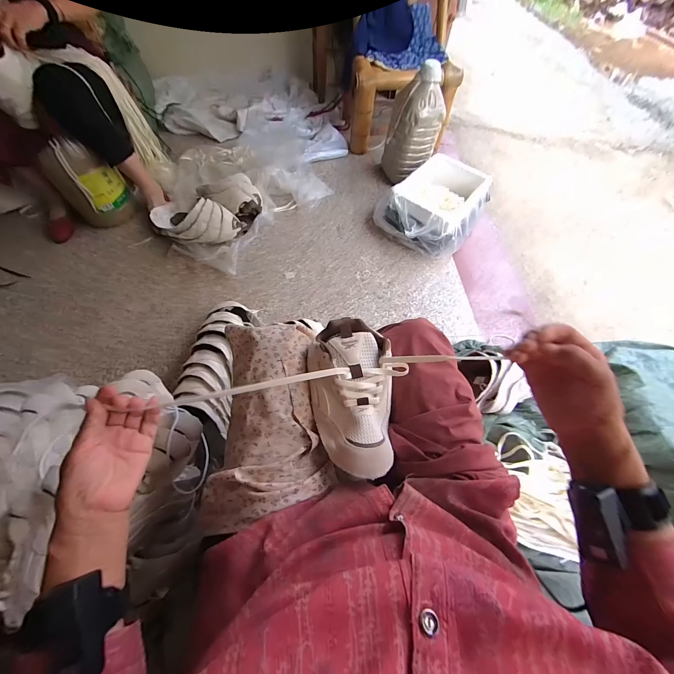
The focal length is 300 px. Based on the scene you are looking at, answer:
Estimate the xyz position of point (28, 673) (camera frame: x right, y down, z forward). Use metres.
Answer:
(-0.230, 0.251, 0.221)

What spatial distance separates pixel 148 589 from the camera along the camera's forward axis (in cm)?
54.8

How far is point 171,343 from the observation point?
88.9 cm

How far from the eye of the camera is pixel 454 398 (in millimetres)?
415

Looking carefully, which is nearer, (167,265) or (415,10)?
(167,265)

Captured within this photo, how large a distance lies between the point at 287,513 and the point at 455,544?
0.583 feet

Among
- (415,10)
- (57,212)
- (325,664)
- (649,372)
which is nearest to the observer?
(325,664)

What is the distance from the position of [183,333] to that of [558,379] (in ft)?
3.029

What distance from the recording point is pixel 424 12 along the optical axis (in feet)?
4.274

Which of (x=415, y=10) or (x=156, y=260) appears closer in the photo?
(x=156, y=260)

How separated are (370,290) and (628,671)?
93.2 centimetres

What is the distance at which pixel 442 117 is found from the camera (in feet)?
3.743

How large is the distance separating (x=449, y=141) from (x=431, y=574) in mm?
1947

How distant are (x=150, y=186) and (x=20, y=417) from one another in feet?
2.895

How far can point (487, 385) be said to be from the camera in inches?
29.16

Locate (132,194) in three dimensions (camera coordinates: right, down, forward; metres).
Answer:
(-0.762, -0.531, 1.104)

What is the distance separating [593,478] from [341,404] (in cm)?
27.4

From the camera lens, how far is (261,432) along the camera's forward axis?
1.222 ft

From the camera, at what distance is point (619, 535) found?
0.261 m

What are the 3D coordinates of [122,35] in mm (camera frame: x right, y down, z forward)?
(-897, -1263, 1238)

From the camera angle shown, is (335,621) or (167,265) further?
(167,265)

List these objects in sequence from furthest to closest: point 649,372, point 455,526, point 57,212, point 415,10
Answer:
point 415,10 > point 57,212 > point 649,372 > point 455,526

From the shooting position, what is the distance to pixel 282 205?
4.013 feet
